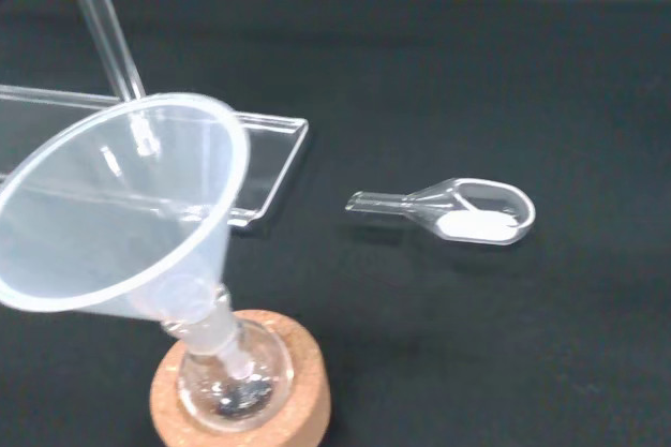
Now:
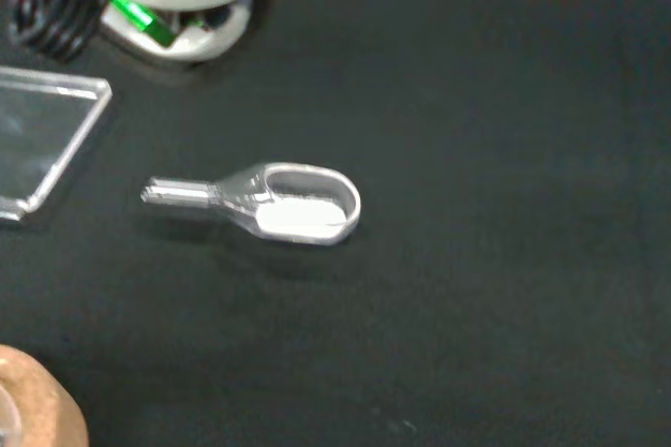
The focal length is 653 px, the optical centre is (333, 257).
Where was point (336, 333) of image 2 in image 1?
[521, 316]
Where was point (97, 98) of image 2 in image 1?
[297, 132]
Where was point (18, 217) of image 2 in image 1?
[248, 224]
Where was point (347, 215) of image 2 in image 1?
[521, 221]
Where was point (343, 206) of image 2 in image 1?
[517, 213]
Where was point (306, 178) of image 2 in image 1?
[485, 190]
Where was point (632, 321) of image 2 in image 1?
out of view
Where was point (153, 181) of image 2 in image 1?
[358, 195]
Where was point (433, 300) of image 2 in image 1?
[603, 291]
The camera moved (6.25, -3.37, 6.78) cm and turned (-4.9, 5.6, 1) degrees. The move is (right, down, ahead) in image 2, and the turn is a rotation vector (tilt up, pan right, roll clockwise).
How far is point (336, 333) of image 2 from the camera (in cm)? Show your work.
In image 1: (521, 316)
Lens distortion: small
Corrected for the turn = (521, 316) rotated by (4.9, -5.6, -1) degrees = (453, 257)
Shift in x = 453 - 336 = 117 px
Pixels from centre = 453 - 333 = 120 px
Depth = (focal length × move right - pixels from centre × move ahead) / shift = (653 × 6.25 - 120 × 6.78) / 117 = (4081.25 - 813.6) / 117 = 3267.65 / 117 = 27.9 cm
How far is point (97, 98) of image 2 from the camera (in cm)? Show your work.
In image 1: (297, 132)
Lens distortion: small
Corrected for the turn = (297, 132) rotated by (4.9, -5.6, -1) degrees = (228, 73)
Shift in x = 228 - 97 = 131 px
Pixels from centre = 228 - 333 = -105 px
Depth = (focal length × move right - pixels from centre × move ahead) / shift = (653 × 6.25 - (-105) × 6.78) / 131 = (4081.25 - (-711.9)) / 131 = 4793.15 / 131 = 36.6 cm
